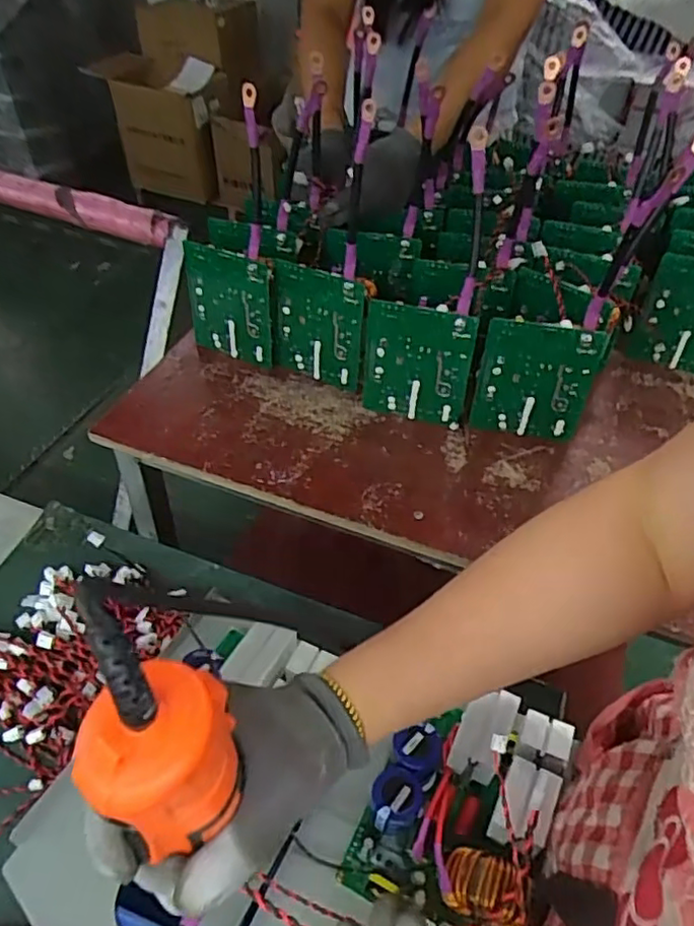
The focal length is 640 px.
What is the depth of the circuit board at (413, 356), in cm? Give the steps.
Edge pixels: (427, 307), (407, 419)
True size ~ 13.1 cm
Size in the image = sqrt((427 - 407)**2 + (419 - 307)**2) = 114 px
Depth = focal length * true size / size in the image = 640 * 13.1 / 114 = 73.5 cm
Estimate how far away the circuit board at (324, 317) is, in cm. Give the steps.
Edge pixels: (318, 269), (318, 381)
True size ~ 13.8 cm
Size in the image = 381 - 269 = 112 px
Depth = focal length * true size / size in the image = 640 * 13.8 / 112 = 78.9 cm
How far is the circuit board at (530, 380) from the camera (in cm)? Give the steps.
Edge pixels: (477, 370), (591, 390)
True size ~ 13.1 cm
Size in the image = sqrt((591 - 477)**2 + (390 - 370)**2) = 116 px
Depth = focal length * true size / size in the image = 640 * 13.1 / 116 = 72.3 cm
